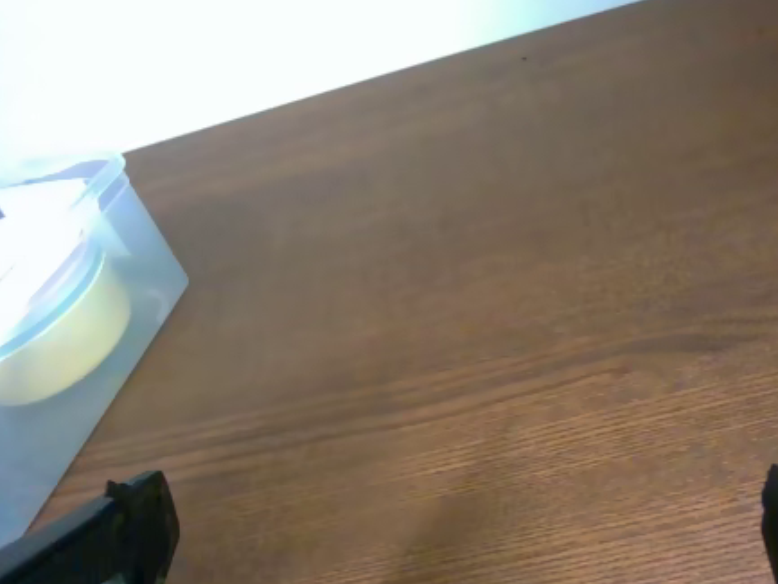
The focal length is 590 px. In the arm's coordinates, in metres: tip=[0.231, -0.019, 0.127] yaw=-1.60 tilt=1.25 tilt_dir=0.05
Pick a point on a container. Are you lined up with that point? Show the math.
Container: at (35, 274)
Spot straight below the gripper: below the image
Error right in the image ≈ -0.218 m
Error up in the image ≈ 0.158 m
Image right, in the arm's axes = (cos(yaw), sin(yaw)) = (cos(-1.60), sin(-1.60)) = (-0.029, -1.000)
Image up, in the arm's axes = (-sin(yaw), cos(yaw)) = (1.000, -0.029)
Move = error right × image right + error up × image up = -0.218 × (-0.029, -1.000) + 0.158 × (1.000, -0.029) = (0.164, 0.213) m
Target = tip + move = (0.231, -0.019) + (0.164, 0.213) = (0.395, 0.194) m
Length of the move = √(0.164² + 0.213²) = 0.269 m
Lined up (within 0.02 m)? 0.269 ≥ 0.02, so no
